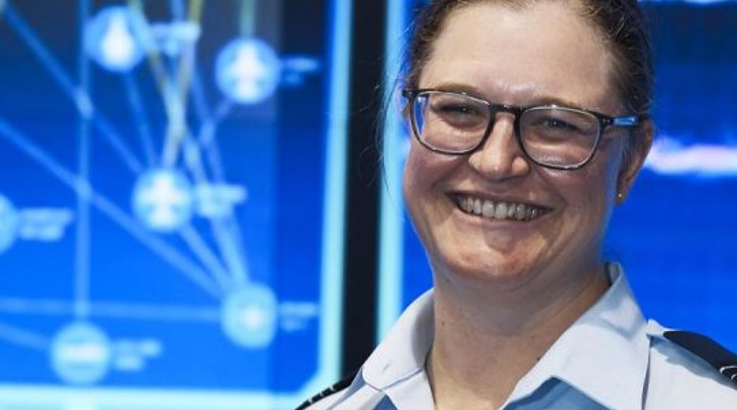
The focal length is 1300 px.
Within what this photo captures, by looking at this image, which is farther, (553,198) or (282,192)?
(282,192)

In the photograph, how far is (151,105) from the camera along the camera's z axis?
9.86 feet

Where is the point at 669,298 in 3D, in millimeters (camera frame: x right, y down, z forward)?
(650, 203, 2772)

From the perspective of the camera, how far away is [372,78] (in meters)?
2.92

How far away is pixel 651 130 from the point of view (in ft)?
4.67

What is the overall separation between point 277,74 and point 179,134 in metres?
0.27

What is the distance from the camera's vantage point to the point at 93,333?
9.85 ft

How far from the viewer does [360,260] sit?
291 centimetres

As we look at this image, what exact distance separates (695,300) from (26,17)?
64.9 inches

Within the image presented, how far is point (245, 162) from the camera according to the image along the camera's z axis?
9.78 feet

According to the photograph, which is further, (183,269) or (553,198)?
(183,269)

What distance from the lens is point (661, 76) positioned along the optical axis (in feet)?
9.20

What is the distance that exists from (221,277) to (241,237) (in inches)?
4.0

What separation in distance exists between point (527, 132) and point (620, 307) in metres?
0.24

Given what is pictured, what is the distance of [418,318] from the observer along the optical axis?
154 cm

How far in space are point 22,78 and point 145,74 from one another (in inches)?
11.5

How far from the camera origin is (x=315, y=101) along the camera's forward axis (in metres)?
2.93

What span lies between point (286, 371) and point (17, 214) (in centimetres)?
72

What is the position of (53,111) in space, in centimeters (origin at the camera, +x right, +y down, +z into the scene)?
(-72, -22, 303)

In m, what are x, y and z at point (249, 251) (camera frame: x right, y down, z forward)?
(-0.27, 0.11, 2.98)
